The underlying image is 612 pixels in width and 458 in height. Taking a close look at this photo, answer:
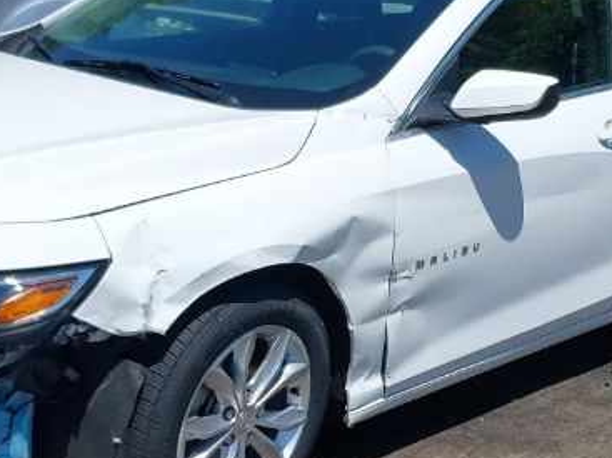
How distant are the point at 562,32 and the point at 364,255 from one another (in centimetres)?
140

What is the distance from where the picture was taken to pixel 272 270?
158 inches

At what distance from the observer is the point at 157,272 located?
144 inches

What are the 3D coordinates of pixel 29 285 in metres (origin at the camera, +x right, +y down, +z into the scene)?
(-0.69, 0.14, 3.51)

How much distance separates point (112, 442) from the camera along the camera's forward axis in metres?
3.70

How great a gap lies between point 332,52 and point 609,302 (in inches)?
60.7

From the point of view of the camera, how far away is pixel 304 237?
13.1ft

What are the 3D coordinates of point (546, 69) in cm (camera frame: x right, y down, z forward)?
(83, -55, 500)

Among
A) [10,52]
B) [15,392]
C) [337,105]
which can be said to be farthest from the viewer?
[10,52]

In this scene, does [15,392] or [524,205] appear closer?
[15,392]

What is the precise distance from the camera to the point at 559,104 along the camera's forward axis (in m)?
4.92

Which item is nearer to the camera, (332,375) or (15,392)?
(15,392)

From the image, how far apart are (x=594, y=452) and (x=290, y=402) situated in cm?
141

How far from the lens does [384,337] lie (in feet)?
14.4

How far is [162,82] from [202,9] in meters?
0.59

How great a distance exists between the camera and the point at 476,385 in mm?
5601

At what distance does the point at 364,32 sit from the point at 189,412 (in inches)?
59.3

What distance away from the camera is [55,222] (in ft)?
11.8

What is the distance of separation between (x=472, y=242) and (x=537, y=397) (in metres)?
1.22

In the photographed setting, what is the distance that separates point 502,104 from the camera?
4.40 meters

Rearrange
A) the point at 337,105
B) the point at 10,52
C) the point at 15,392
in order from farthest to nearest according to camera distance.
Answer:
the point at 10,52 → the point at 337,105 → the point at 15,392

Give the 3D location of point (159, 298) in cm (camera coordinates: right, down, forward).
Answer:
(-38, 18, 365)
